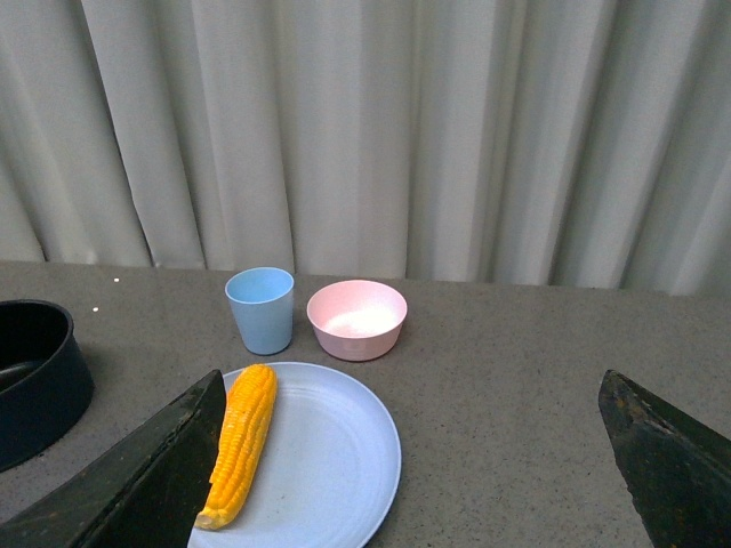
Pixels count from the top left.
How far away from the viewer does pixel (63, 114) sit? Use inches. Round it.

23 inches

Checking: how far is pixel (692, 329) from my camera right now? Use inches. Round it.

23 inches

Is pixel (607, 240) less than 40 inches out from the lens? (yes/no)

Yes

Give me the direct distance from pixel (288, 107) to pixel (163, 443). Use inches. Round it.

23 inches

For my depth test, please say which of pixel (163, 443) and pixel (407, 49) is the farther object.

Pixel (407, 49)

Range to pixel (545, 62)? Use inches. Round it.

22 inches

